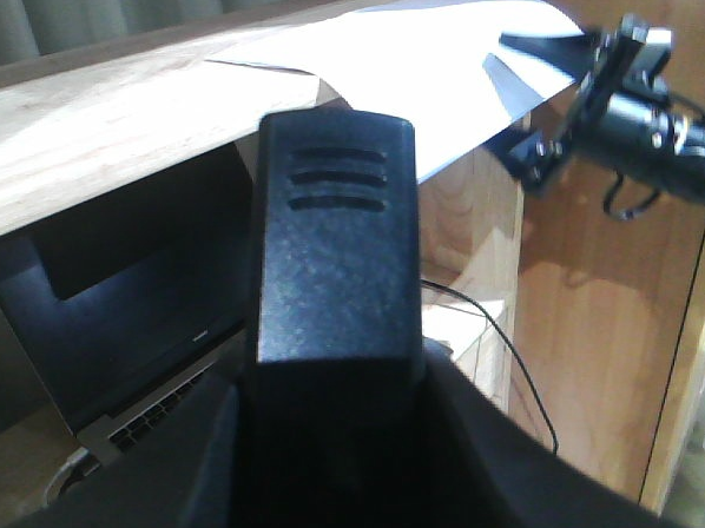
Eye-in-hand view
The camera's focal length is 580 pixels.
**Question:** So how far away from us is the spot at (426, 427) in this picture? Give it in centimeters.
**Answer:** around 9.2 centimeters

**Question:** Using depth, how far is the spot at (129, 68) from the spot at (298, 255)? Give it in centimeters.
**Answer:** around 42.2 centimeters

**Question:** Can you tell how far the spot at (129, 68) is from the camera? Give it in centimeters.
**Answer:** around 45.5 centimeters

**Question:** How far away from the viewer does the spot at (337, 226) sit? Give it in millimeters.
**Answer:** around 103 millimeters

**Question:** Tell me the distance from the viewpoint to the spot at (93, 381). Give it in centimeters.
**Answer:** around 56.7 centimeters

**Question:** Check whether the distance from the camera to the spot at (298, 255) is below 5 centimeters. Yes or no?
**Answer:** no

